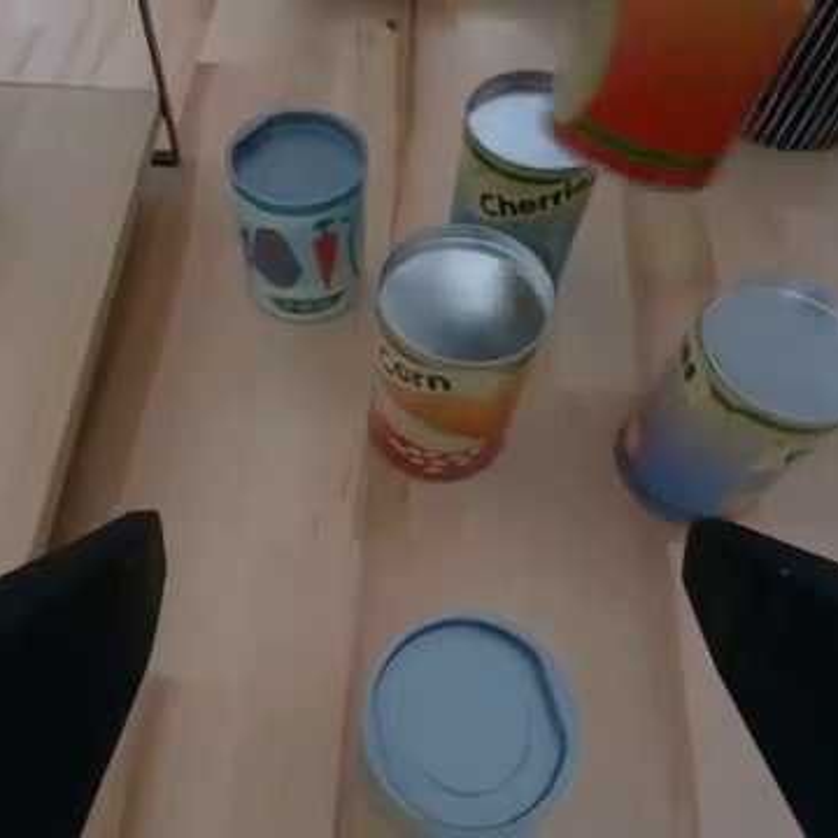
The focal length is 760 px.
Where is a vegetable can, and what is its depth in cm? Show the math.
Location: (299, 210)
Endpoints: (296, 110), (296, 320)
Apparent span = 320 − 110 = 210 px
Physical span ≈ 10.1 cm
Distance from the camera = focal length × physical span ÷ apparent span = 760 × 10.1 ÷ 210 = 36.6 cm
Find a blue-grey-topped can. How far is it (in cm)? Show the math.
Location: (466, 713)
Endpoints: (364, 726), (573, 726)
Apparent span = 573 − 364 = 209 px
Physical span ≈ 6.3 cm
Distance from the camera = focal length × physical span ÷ apparent span = 760 × 6.3 ÷ 209 = 22.9 cm
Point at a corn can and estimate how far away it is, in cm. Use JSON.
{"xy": [464, 350], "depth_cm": 27.9}
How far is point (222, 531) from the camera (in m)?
0.342
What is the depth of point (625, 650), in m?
0.324
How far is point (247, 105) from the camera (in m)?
0.487
